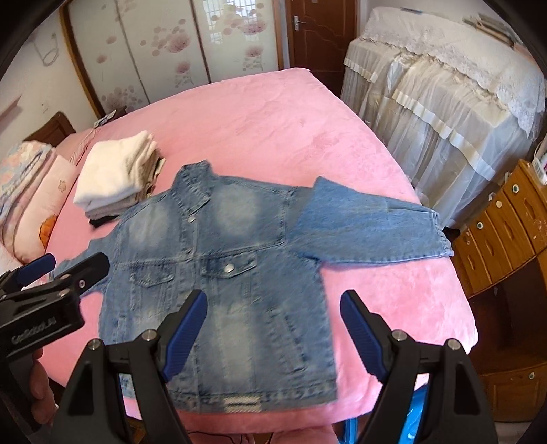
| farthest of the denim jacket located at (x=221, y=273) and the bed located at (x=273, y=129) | the bed |
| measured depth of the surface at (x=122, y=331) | 33 centimetres |
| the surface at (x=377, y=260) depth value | 38 centimetres |
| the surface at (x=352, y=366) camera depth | 28 centimetres |
